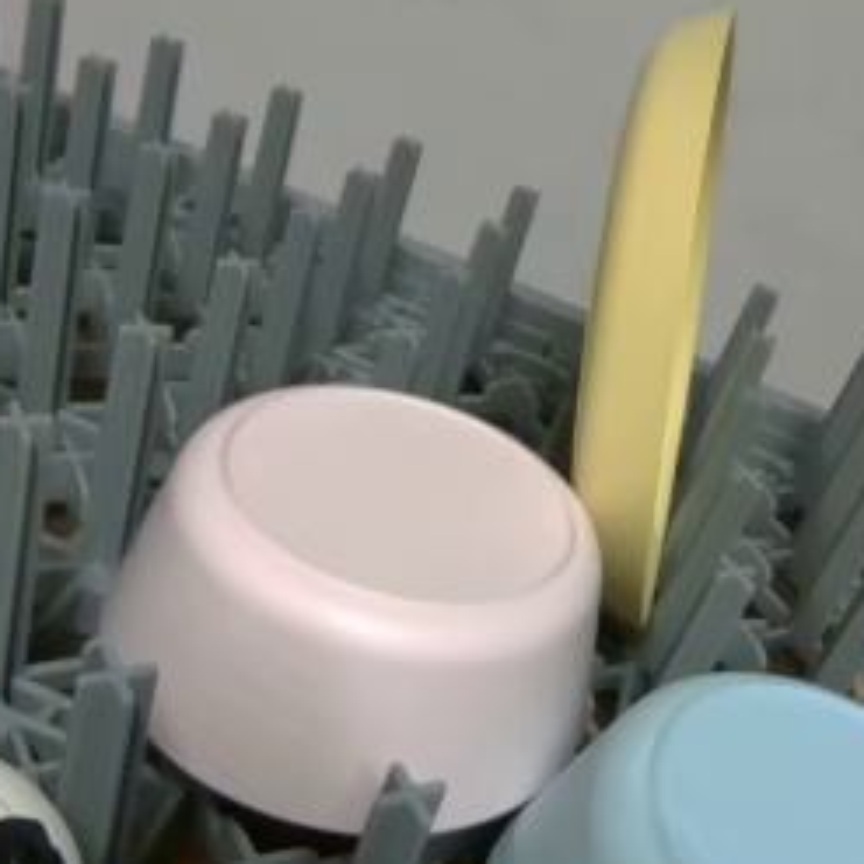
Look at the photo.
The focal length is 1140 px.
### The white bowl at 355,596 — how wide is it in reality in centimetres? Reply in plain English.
Around 10.3 cm across.

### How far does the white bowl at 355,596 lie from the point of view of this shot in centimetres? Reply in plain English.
Somewhere near 22.4 cm.

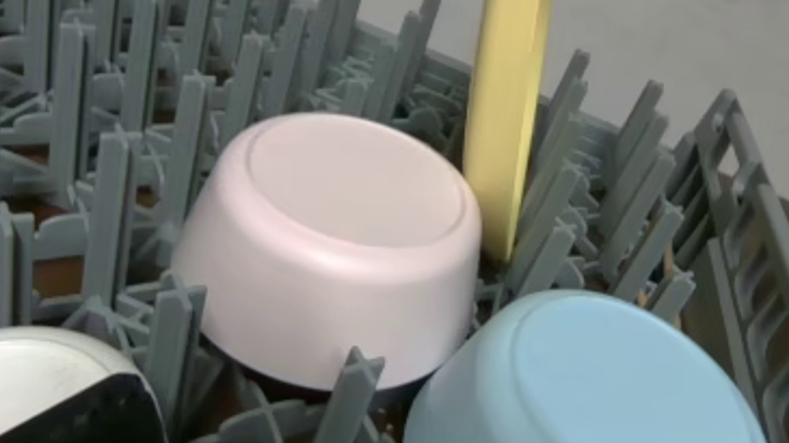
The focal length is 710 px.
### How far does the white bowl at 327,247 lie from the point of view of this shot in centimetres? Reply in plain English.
Somewhere near 22.3 cm.

